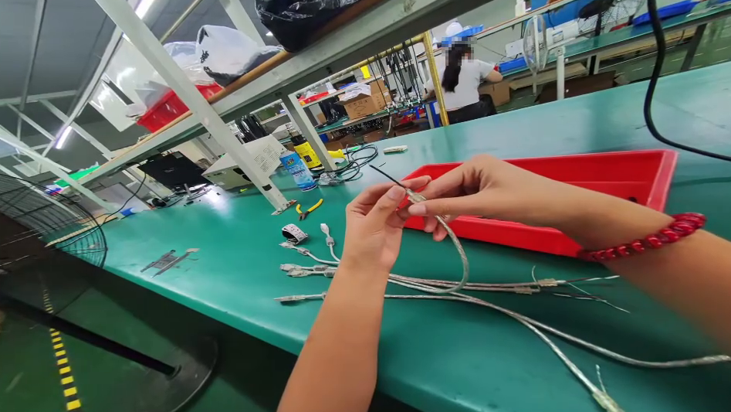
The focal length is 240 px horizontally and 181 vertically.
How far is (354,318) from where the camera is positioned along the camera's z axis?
222mm

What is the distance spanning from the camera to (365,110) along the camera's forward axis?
10.273 feet

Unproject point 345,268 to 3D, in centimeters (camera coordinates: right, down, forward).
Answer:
(-2.1, 8.2, 23.4)

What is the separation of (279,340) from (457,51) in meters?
2.846

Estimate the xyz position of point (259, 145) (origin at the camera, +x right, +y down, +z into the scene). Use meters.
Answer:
(-0.620, -0.466, 1.367)

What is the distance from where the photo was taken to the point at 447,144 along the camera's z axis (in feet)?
4.381

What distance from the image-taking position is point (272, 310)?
14.47 inches

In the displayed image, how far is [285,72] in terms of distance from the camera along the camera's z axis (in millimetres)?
472

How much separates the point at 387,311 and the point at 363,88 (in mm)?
3358

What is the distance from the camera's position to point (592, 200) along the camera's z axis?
0.175 m

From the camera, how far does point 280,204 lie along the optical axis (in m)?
0.778

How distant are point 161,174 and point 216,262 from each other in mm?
1875

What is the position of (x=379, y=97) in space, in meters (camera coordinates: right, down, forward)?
(0.154, -1.775, 3.124)

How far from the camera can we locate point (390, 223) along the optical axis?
26.4 cm

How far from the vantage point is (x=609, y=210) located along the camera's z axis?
16.9 centimetres
